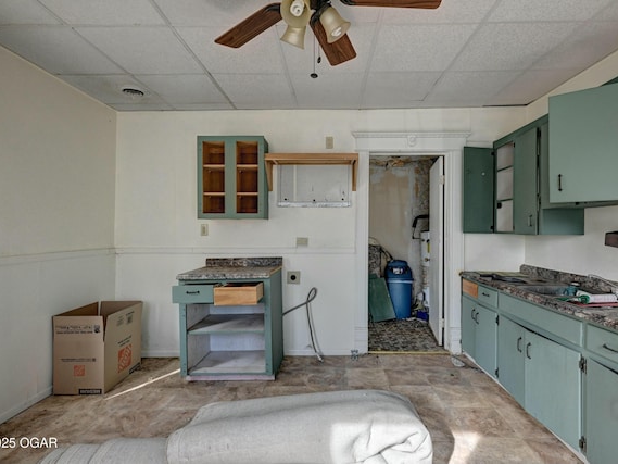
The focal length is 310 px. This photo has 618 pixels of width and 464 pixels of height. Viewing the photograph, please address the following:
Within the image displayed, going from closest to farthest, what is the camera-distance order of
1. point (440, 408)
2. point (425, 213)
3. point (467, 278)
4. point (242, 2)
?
1. point (242, 2)
2. point (440, 408)
3. point (467, 278)
4. point (425, 213)

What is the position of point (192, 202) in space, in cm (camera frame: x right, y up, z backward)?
(-118, 30, -318)

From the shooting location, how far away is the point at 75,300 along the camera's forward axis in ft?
8.85

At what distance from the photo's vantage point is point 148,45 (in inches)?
82.3

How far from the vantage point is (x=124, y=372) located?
2682 millimetres

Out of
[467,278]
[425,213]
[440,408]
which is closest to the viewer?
[440,408]

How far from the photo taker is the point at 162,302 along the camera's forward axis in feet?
10.5

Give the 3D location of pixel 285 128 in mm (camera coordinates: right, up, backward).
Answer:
(-235, 1050, -3122)

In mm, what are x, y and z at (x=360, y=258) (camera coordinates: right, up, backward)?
(527, -266, -3083)

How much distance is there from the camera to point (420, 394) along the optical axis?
2.30 m

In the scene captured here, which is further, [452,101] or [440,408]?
[452,101]

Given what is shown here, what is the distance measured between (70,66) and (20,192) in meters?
1.00

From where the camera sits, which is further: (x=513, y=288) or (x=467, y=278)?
(x=467, y=278)

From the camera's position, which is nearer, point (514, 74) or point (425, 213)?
point (514, 74)

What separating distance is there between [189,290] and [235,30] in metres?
1.88

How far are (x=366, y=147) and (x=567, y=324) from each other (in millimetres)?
2155

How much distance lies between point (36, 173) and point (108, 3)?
4.54 feet

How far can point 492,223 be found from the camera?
2.90m

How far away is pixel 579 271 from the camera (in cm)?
226

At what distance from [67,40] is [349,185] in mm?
2337

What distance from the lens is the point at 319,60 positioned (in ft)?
6.74

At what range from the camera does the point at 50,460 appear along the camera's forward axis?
0.82 metres

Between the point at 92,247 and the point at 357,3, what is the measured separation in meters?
2.95
